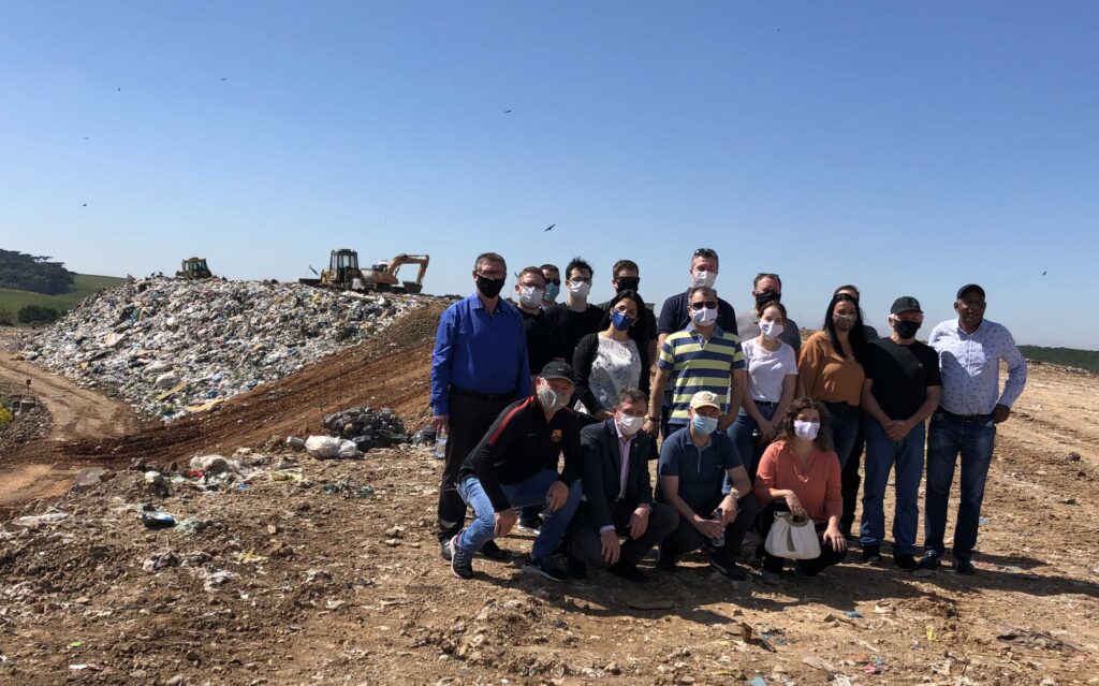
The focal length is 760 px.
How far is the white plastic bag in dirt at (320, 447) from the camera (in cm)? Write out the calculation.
Edges: (304, 447), (339, 447)
Actual span ~ 36.4 cm
Span in the image = 339 - 304 = 35 px
Distance = focal length * actual span / span in the image = 760 * 36.4 / 35 = 790.4 cm
